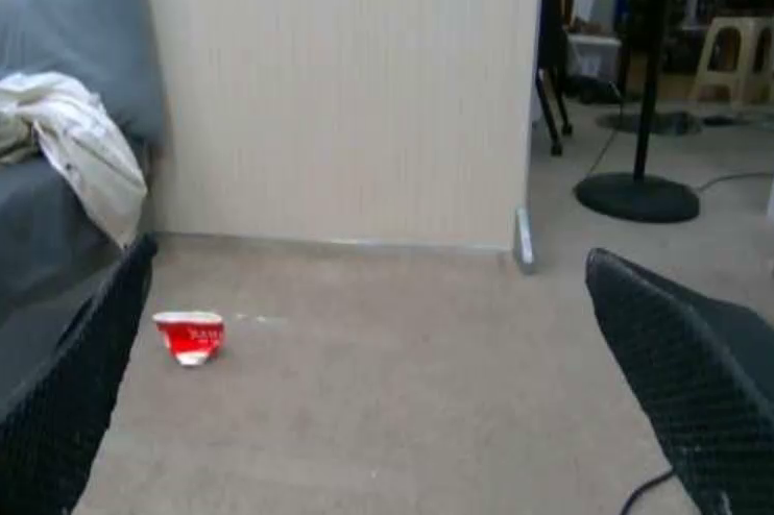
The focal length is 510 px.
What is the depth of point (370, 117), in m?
1.49
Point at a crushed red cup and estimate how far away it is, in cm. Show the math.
Pixel: (191, 334)
Opposite edges: (163, 339), (223, 339)
Apparent size = 223 − 163 = 60 px
Actual size ≈ 13.3 cm
Depth = focal length × actual size ÷ apparent size = 510 × 13.3 ÷ 60 = 113.0 cm
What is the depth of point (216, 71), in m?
1.55
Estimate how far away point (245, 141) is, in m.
1.59
